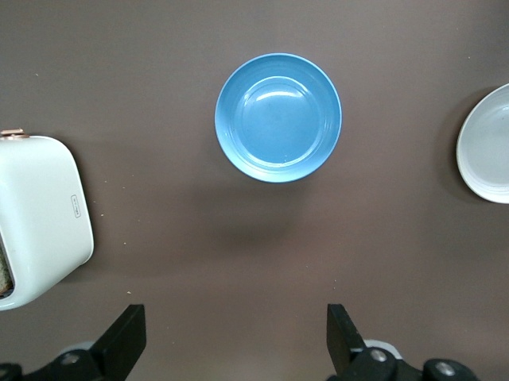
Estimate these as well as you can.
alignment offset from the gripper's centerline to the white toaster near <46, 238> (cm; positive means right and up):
-28.6, -2.4
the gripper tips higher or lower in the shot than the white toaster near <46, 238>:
lower
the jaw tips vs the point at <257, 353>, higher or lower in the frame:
higher
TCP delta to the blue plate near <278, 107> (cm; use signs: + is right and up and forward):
+4.4, +17.2, +34.8
